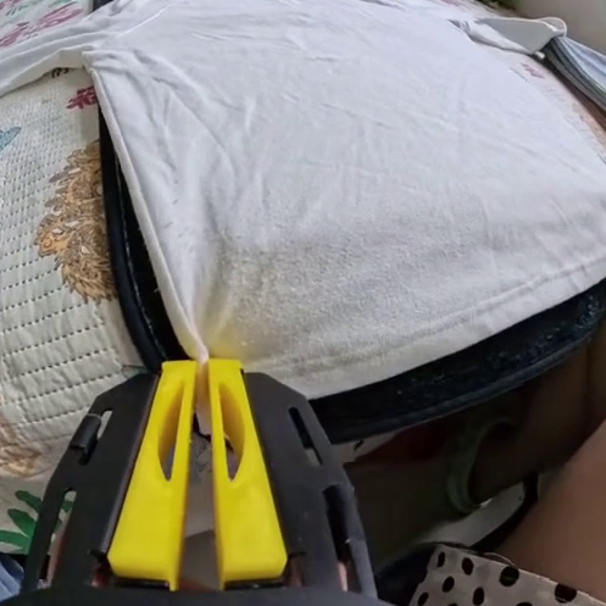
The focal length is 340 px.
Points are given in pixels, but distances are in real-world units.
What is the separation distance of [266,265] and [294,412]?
11.4cm

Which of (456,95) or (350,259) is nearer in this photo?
(350,259)

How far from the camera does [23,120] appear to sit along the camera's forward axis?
0.279m

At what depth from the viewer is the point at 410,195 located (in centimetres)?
24.1

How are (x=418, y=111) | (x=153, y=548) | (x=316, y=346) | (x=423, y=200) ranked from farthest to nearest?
1. (x=418, y=111)
2. (x=423, y=200)
3. (x=316, y=346)
4. (x=153, y=548)

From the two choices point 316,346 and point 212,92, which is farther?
point 212,92

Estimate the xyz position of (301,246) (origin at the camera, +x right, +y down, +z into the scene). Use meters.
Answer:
(0.000, -0.033, 0.206)

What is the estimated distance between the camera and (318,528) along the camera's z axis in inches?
2.50

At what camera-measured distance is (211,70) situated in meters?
0.296

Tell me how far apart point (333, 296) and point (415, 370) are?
0.067m

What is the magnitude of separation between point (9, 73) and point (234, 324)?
0.503m

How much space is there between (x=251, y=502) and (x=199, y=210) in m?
0.178

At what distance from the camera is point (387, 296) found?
0.671ft

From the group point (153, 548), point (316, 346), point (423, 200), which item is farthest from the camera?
point (423, 200)

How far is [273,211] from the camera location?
21.3 centimetres

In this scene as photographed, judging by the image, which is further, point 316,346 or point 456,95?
point 456,95

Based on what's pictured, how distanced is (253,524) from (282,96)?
316 mm

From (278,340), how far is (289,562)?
13.1cm

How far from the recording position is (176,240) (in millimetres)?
188

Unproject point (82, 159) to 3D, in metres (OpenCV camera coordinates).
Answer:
(-0.179, -0.133, 0.242)

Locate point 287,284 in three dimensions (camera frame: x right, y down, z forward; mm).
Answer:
(-9, -10, 194)

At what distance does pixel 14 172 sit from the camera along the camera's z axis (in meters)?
0.229

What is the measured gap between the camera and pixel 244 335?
0.180 m
